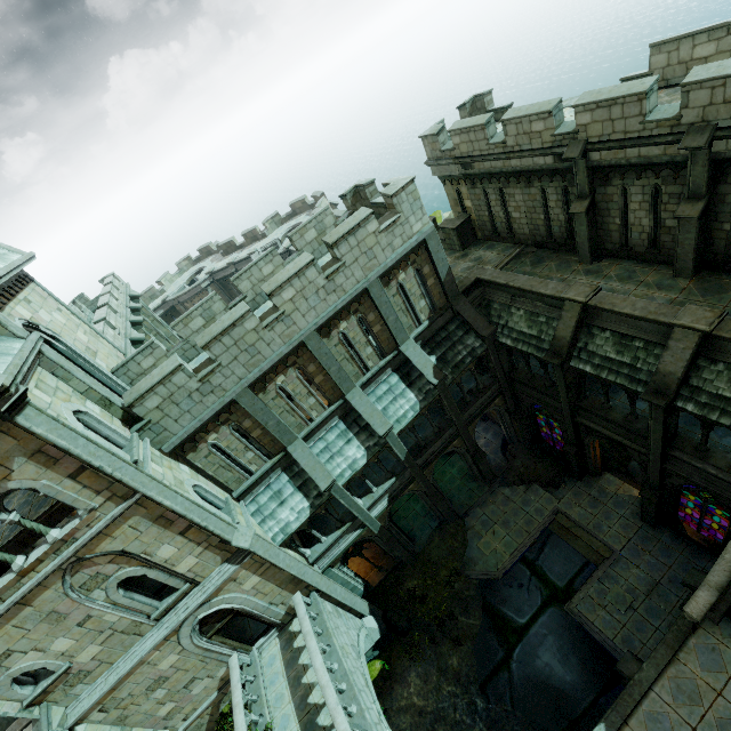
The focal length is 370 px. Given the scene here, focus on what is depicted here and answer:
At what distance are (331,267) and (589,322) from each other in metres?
9.73

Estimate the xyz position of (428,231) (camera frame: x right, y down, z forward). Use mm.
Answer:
(2532, -5362, 14602)

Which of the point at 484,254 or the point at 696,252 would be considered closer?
the point at 696,252

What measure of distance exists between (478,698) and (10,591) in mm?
17586

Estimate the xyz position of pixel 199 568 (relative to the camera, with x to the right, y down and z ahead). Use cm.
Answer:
(-552, 673, 1213)

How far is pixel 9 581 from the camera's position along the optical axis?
9.28 metres

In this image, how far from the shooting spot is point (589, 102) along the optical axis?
11.5m

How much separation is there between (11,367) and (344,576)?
52.6 feet

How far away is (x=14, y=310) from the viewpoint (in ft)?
36.9

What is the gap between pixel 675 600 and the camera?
14.9 metres

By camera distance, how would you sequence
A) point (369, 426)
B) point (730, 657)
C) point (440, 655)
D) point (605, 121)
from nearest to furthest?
point (730, 657) → point (605, 121) → point (369, 426) → point (440, 655)

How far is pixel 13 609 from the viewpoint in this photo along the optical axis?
9.57 meters

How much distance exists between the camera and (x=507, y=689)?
15586mm

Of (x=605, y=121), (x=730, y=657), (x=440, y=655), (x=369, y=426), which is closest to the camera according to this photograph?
(x=730, y=657)

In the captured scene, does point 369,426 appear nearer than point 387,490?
Yes

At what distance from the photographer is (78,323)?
1480 centimetres

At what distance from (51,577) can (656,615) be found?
21.3 m

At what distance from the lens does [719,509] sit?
16266mm

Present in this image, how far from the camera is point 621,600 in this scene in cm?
1558

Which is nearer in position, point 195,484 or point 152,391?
point 152,391

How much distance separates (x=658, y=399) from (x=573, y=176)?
28.5 ft

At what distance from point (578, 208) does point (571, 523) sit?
14838 mm

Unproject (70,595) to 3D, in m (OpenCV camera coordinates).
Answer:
(-8.24, 6.42, 10.20)
